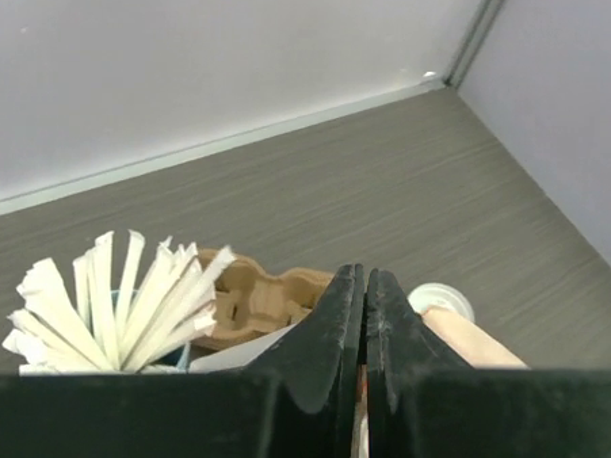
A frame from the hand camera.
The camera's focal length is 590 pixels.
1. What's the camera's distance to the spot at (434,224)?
87.7 cm.
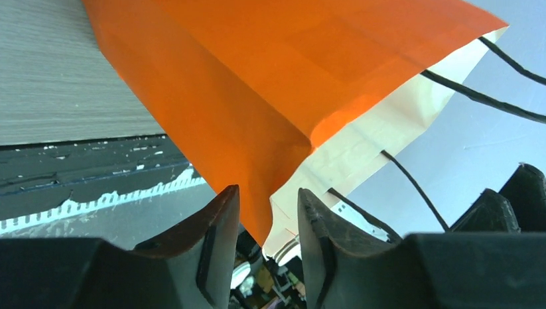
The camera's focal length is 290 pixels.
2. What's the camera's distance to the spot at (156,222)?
55.1 cm.
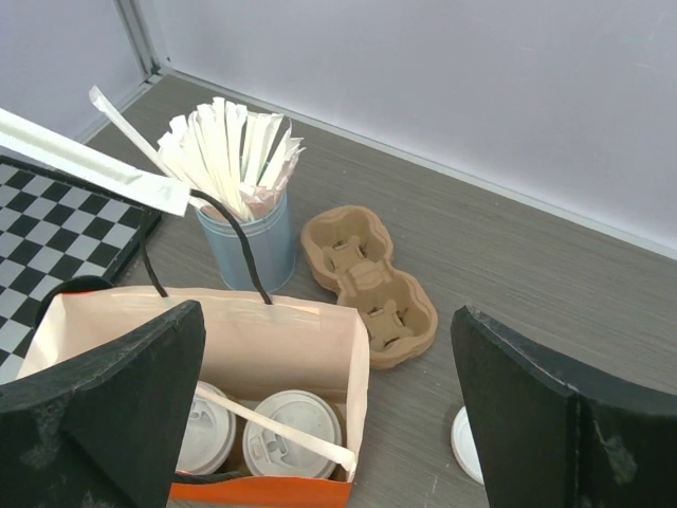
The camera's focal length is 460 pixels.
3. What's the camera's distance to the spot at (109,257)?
62.7 cm.
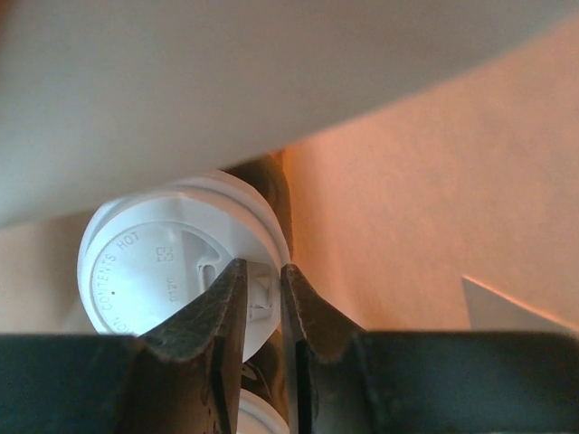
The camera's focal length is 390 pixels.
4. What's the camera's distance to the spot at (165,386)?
4.6 cm.
